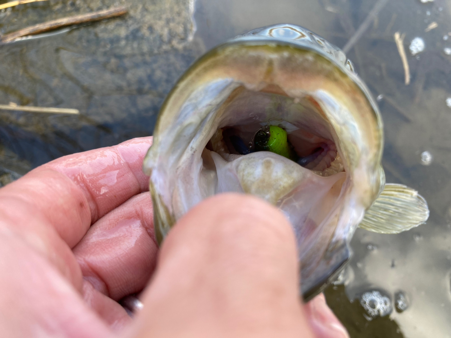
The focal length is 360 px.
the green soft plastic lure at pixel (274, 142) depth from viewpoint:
0.094 m
